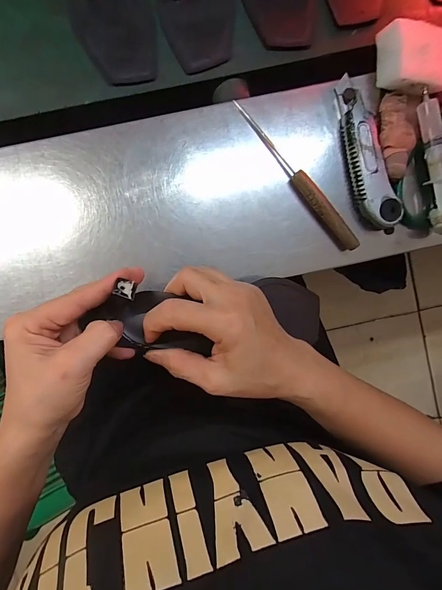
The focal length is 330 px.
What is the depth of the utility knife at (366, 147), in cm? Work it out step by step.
Edge pixels: (339, 80), (389, 232)
Actual span across the view ≈ 17.1 cm
Span in the image = √((389 − 339)² + (232 − 80)²) = 160 px
Depth = focal length × actual span / span in the image = 330 × 17.1 / 160 = 35.3 cm
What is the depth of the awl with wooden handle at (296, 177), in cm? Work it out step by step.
Edge pixels: (236, 100), (353, 250)
Actual span across the view ≈ 20.2 cm
Span in the image = √((353 − 236)² + (250 − 100)²) = 190 px
Depth = focal length × actual span / span in the image = 330 × 20.2 / 190 = 35.1 cm
